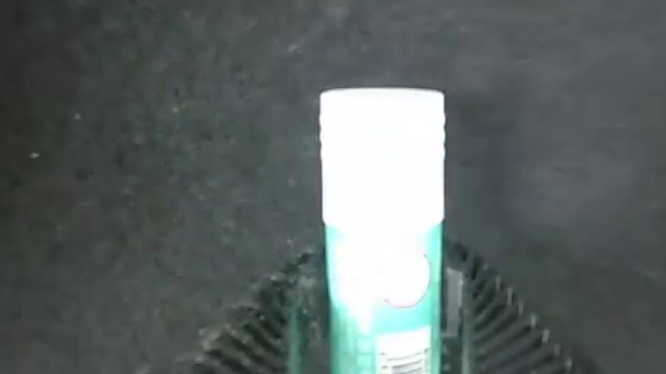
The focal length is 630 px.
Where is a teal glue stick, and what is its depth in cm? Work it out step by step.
Pixel: (383, 133)
Endpoints: (331, 305), (439, 305)
Size in the image = 439 − 331 = 108 px
True size ≈ 2.1 cm
Depth = focal length × true size / size in the image = 630 × 2.1 / 108 = 12.2 cm
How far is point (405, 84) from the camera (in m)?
0.149
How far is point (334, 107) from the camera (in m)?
0.123
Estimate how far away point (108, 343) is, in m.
0.159
